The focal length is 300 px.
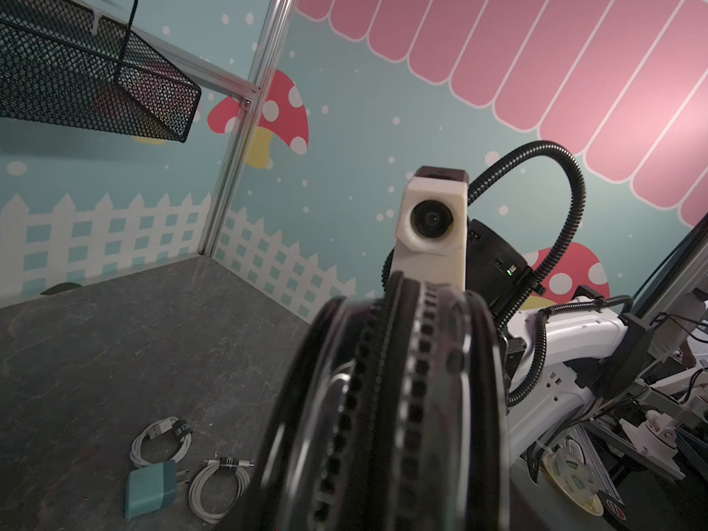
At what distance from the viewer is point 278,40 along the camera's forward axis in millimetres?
718

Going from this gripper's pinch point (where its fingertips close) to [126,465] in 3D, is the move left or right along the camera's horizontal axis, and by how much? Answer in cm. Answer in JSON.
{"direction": "left", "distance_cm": 29.3}

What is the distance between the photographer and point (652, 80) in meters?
0.497

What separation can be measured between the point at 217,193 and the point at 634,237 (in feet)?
3.279

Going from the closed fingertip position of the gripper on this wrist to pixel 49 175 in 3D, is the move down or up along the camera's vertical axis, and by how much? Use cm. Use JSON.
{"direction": "up", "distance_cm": 18.2}

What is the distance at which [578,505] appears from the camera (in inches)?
25.59

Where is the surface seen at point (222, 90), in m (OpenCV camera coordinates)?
(-0.298, -0.376, 0.700)

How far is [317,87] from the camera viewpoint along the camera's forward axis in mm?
722

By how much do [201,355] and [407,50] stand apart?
0.724m

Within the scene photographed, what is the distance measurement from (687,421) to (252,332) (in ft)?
3.246

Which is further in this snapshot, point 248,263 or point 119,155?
point 248,263

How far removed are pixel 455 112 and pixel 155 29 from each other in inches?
22.55

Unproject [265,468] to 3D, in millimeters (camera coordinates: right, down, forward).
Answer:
(-18, 40, 65)

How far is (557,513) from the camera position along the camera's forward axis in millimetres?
623

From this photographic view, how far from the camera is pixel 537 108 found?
1.864 feet

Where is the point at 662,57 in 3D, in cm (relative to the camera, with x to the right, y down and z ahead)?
(56.8, -35.9, 48.6)

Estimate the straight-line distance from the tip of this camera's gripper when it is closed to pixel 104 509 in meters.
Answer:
0.447

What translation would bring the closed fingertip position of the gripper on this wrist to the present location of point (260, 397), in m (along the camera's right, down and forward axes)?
(-0.177, 0.178, 0.473)

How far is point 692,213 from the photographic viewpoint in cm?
52.1

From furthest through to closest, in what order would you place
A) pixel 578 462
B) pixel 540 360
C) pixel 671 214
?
pixel 578 462, pixel 671 214, pixel 540 360

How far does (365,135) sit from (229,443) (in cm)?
62.8

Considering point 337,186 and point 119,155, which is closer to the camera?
point 119,155

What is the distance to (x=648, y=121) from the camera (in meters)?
0.512

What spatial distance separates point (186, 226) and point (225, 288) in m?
0.191

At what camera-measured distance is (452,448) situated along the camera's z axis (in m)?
0.061

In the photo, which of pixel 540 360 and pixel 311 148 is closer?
pixel 540 360

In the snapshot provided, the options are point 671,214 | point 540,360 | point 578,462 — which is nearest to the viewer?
point 540,360
